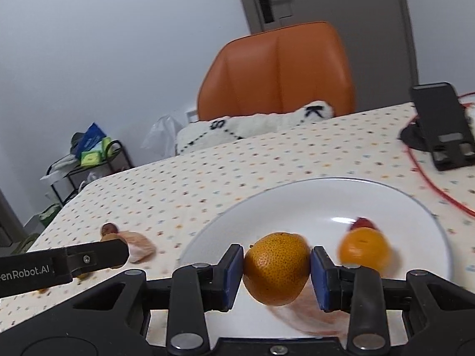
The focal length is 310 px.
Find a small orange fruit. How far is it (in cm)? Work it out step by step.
Location: (365, 247)
Edge pixels: (340, 242), (391, 254)
Size in the image = √((391 - 340)² + (254 - 242)²) = 52 px
True size ≈ 3.8 cm
Distance = focal length × true size / size in the image = 310 × 3.8 / 52 = 22.7 cm
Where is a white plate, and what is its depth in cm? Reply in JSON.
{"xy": [317, 210], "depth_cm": 28.9}
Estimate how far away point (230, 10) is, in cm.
149.6
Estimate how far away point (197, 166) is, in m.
0.508
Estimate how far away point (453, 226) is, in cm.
24.6
